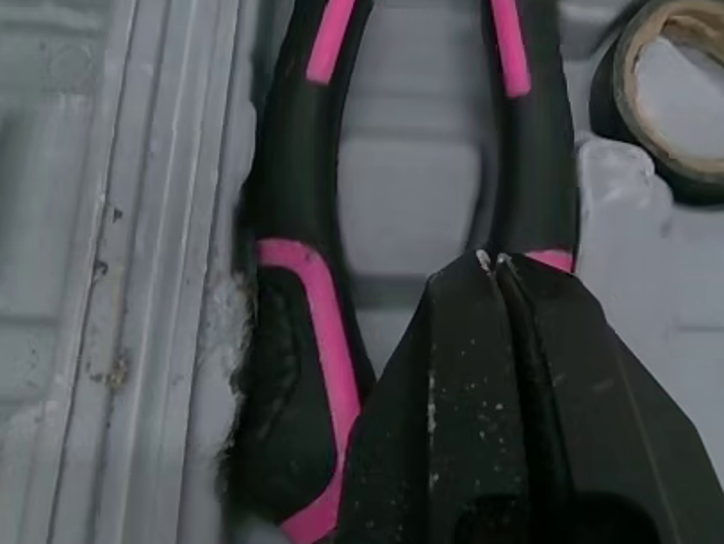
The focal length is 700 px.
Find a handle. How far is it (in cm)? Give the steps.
Location: (537, 189)
Opposite edges: (497, 114), (569, 112)
Apparent size = √((569 − 497)² + (114 − 112)²) = 72 px
Real size ≈ 1.2 cm
Depth = focal length × real size ÷ apparent size = 700 × 1.2 ÷ 72 = 11.7 cm
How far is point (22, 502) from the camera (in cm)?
9.0
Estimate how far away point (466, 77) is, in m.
0.135
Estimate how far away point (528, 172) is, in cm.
11.3
